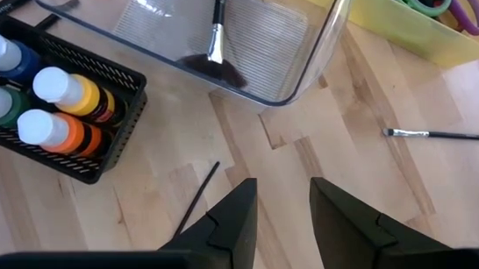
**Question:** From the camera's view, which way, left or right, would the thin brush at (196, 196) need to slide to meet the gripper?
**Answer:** right

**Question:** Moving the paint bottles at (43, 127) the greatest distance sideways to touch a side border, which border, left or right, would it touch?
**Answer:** right

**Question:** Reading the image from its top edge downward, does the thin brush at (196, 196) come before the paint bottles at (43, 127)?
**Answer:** no

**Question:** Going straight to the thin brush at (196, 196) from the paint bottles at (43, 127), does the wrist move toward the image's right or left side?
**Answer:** right

